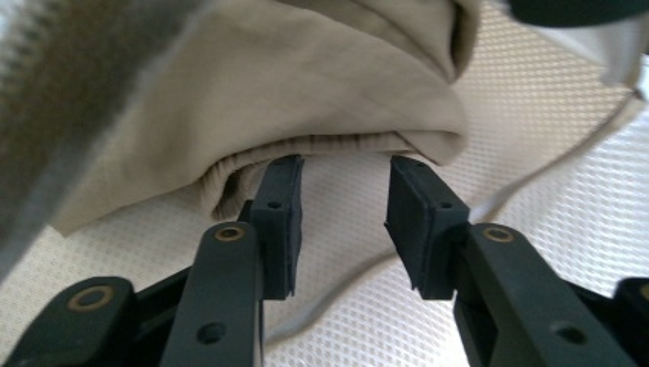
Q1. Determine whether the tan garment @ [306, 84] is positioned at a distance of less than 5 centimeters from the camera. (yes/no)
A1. no

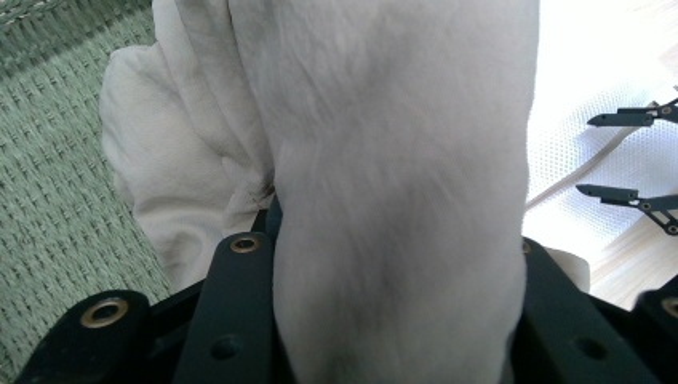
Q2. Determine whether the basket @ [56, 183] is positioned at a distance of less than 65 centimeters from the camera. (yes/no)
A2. yes

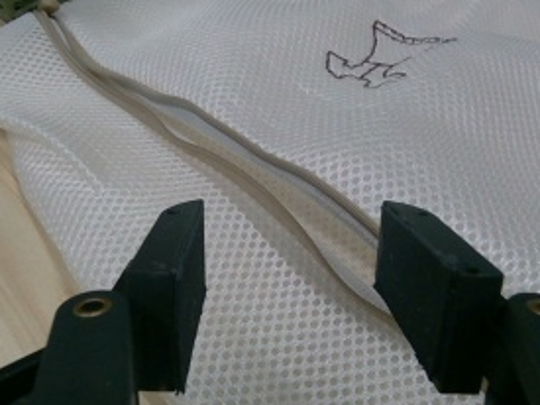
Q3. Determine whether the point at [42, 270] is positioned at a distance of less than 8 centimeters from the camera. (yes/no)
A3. no

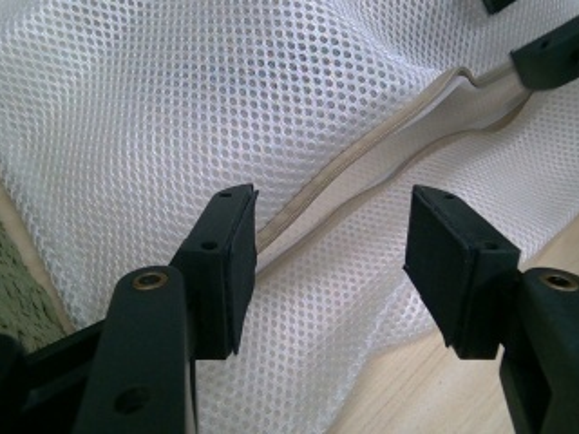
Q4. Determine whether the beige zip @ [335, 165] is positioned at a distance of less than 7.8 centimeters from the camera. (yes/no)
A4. no

